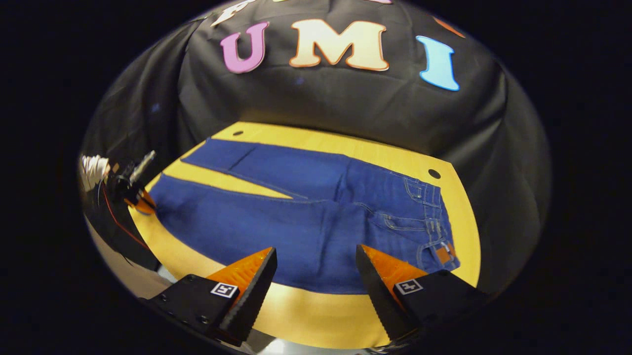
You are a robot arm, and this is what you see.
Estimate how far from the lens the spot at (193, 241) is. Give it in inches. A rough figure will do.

10 in.

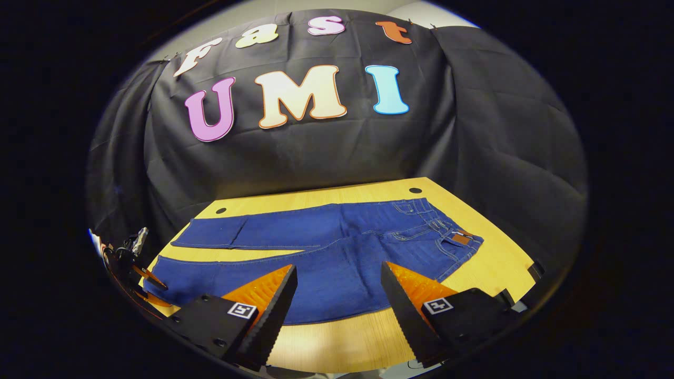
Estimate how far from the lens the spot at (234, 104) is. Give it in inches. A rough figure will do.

20 in.

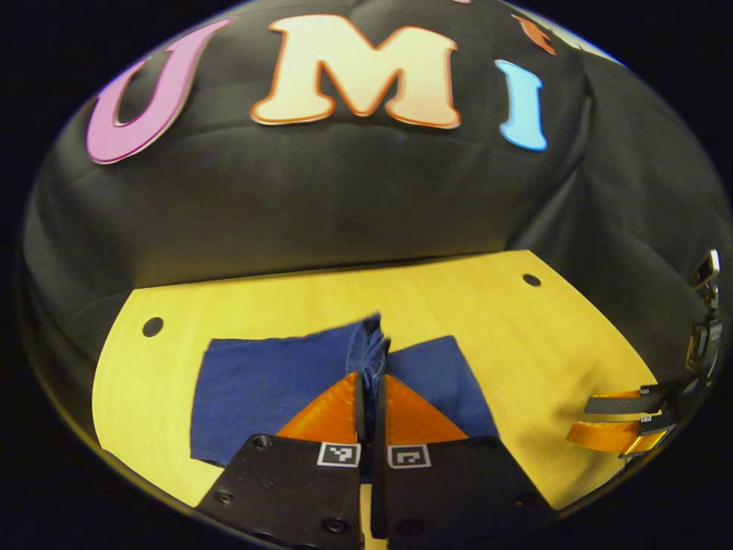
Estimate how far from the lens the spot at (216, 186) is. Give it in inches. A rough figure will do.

12 in.

